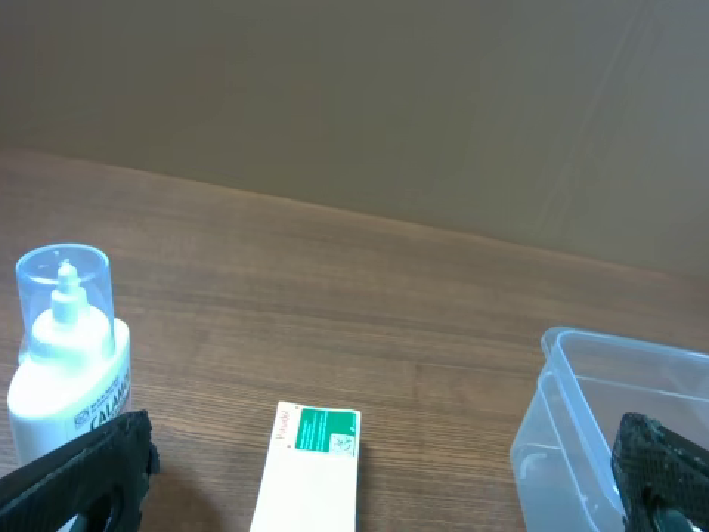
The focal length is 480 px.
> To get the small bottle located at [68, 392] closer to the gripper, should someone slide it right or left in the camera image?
right
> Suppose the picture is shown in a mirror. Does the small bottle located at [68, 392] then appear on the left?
no
